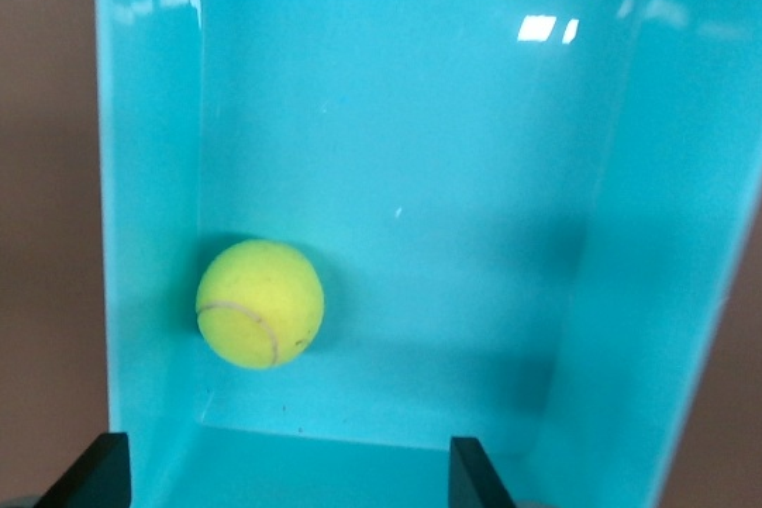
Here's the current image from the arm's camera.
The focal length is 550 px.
Of the two sideways gaps around the ball, is the gap to the left border the larger one?
No
If I poke the ball on its left side, will it slide toward the centre of the photo?
Yes
